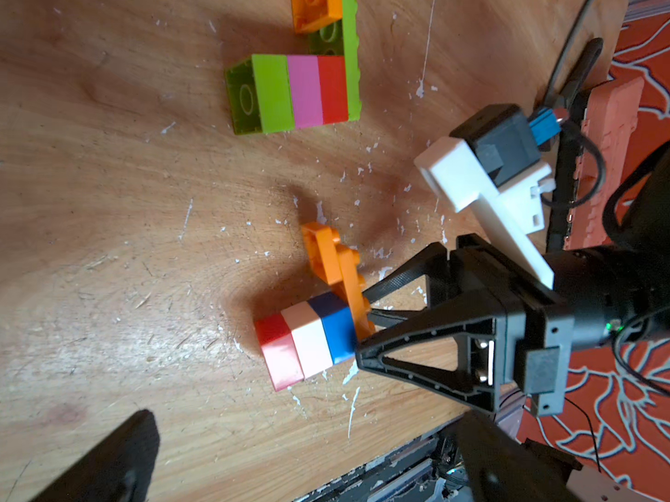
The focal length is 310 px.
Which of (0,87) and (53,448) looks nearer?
(0,87)

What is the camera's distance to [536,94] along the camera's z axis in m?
0.433

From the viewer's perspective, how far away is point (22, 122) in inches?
4.32

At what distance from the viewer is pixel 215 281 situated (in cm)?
17.7

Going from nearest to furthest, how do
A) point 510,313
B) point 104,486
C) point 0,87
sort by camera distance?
point 104,486 → point 0,87 → point 510,313

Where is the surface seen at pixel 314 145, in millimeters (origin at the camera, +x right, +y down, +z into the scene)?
(-14, -66, 207)

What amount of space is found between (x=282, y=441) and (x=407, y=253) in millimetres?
189

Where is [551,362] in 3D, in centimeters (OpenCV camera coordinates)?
(11.4, 5.5, 17.6)

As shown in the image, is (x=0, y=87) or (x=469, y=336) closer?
(x=0, y=87)

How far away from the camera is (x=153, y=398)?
0.545 feet

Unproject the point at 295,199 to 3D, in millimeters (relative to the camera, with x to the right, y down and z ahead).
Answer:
(-27, -32, 205)

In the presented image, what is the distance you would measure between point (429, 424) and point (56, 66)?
47.5cm

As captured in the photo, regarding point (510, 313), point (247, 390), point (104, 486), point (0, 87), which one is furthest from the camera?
point (247, 390)

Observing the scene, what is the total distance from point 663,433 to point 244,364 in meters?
0.802

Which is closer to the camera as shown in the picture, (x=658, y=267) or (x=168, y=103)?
(x=168, y=103)

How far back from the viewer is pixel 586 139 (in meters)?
0.489

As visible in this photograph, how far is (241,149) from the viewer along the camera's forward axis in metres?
0.173

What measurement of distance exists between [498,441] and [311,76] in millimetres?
159

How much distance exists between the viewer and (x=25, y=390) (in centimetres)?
12.6

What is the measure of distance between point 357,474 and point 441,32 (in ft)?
1.333

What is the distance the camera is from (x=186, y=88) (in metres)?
0.147

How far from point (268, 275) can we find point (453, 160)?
12.6 cm

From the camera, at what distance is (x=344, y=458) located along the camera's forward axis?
30.4cm
